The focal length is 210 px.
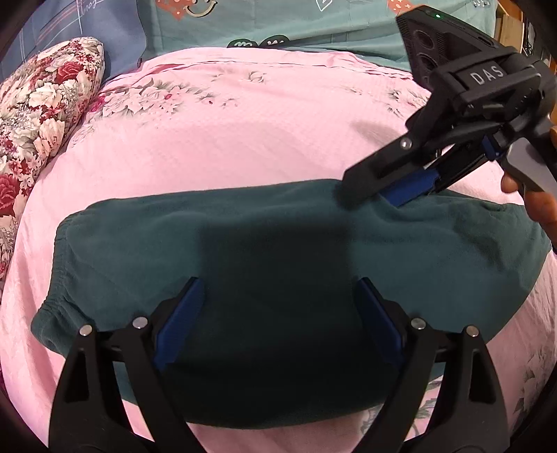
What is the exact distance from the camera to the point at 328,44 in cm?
39.3

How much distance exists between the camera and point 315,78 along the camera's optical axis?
1.058ft

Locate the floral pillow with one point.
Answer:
[38, 115]

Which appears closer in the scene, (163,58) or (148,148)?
(148,148)

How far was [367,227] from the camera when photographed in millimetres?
131

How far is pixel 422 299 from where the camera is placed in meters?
0.110

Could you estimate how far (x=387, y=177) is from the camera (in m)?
0.089

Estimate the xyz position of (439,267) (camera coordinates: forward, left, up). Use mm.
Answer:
(122, -117, -33)

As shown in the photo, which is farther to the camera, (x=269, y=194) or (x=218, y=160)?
(x=218, y=160)

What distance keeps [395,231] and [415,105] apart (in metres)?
0.379

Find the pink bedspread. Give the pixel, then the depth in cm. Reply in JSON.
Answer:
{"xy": [243, 132], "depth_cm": 21.1}

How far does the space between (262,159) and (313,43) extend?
1.456ft

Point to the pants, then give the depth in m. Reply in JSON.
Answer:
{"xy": [285, 251], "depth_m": 0.120}

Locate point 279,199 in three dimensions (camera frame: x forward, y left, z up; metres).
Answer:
(0.140, -0.001, 0.015)

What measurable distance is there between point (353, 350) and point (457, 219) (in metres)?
0.145

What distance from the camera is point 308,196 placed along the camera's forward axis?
0.456 feet

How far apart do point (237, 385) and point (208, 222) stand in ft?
0.309

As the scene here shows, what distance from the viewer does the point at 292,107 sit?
0.252 meters

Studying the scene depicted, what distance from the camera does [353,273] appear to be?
11.8 cm

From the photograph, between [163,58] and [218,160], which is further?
[163,58]
